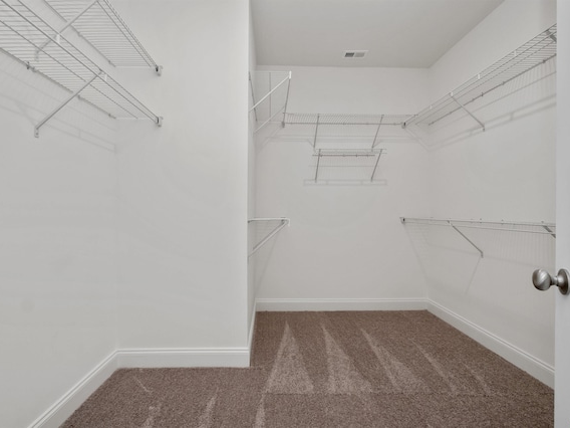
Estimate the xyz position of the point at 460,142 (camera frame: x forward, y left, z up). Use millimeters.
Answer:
(2502, -1442, 593)

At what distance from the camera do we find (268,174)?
287 cm

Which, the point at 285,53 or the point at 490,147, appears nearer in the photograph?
the point at 490,147

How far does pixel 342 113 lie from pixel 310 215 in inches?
41.3

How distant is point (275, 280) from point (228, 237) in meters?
1.19

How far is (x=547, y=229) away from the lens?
5.27 ft

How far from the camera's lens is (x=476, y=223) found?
90.6 inches

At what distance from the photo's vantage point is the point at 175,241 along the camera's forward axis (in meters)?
1.82

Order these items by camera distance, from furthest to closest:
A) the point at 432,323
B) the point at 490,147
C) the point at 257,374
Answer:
the point at 432,323 → the point at 490,147 → the point at 257,374

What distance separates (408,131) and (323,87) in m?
0.93

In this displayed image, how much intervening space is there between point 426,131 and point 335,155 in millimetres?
950

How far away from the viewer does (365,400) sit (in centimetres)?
155

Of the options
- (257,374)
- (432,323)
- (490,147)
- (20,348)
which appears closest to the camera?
(20,348)

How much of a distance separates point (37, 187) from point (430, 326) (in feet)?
9.32

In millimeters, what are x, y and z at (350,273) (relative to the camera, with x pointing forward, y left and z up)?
(2934, -639, -584)

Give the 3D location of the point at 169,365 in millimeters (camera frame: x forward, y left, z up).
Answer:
(1825, 722, -937)

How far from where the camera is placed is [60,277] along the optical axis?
4.40ft

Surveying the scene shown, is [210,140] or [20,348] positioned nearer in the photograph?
[20,348]

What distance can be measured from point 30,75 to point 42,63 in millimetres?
93

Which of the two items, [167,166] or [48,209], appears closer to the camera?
[48,209]

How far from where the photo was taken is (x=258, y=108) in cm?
251

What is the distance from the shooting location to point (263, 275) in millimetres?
2878

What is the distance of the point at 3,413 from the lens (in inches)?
41.3
